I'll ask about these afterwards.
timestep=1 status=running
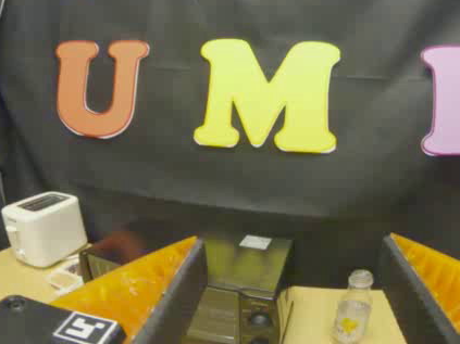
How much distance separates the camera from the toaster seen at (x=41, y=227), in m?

0.735

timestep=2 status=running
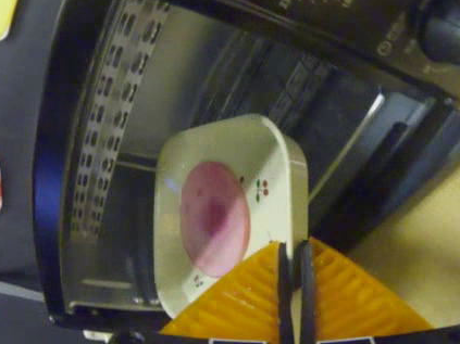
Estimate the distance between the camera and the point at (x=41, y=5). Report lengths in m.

0.403

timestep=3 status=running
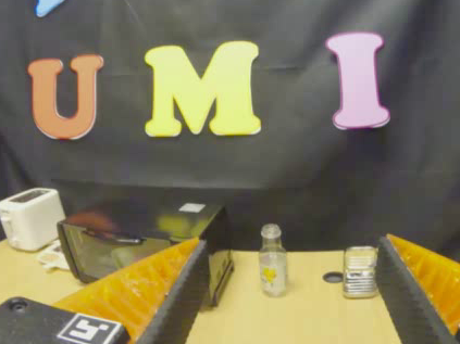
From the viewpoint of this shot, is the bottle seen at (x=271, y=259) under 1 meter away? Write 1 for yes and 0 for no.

1

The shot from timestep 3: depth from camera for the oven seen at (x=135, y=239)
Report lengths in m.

0.661

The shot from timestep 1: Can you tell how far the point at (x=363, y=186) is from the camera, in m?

0.789

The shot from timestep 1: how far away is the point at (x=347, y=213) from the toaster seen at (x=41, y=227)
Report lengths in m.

0.735

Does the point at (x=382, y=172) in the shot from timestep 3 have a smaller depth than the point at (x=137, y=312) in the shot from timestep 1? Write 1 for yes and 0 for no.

0

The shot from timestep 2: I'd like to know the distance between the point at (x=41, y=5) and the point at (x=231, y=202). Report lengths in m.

0.452

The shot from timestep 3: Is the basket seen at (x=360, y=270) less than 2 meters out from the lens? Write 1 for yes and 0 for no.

1

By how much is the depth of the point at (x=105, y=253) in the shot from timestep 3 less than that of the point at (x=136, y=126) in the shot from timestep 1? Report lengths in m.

0.229

